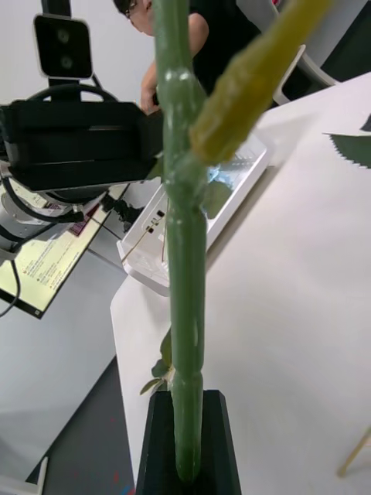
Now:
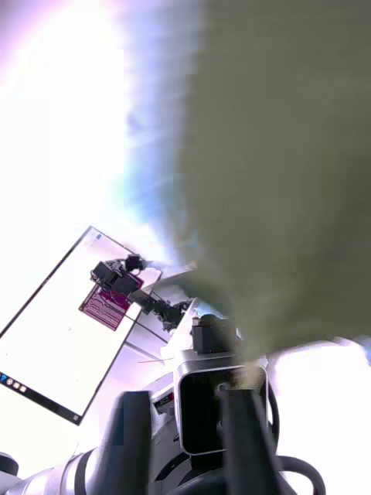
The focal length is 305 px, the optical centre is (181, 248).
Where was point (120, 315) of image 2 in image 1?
[83, 222]
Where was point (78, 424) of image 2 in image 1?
[39, 318]
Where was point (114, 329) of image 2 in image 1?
[77, 235]
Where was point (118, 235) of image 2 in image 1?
hidden
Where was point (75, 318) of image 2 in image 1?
hidden
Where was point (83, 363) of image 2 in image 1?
[44, 264]
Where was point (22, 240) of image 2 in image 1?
out of view
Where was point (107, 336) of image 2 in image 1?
[70, 241]
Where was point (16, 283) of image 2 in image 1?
out of view
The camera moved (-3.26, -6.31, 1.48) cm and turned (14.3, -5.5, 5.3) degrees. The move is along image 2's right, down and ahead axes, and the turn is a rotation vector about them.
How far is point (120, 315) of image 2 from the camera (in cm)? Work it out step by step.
Same point in image 1: (83, 222)
Lens distortion: small
Without the rotation = (83, 222) rotated by (-14.3, 5.5, -5.3) degrees = (115, 306)
Parallax in y = 306 - 315 = -9 px, too small to triangulate
Estimated depth: about 201.3 cm
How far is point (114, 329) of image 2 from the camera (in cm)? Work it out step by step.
Same point in image 1: (77, 235)
Lens distortion: small
Without the rotation = (77, 235) rotated by (-14.3, 5.5, -5.3) degrees = (110, 320)
Parallax in y = 320 - 329 = -9 px, too small to triangulate
Estimated depth: about 196.4 cm
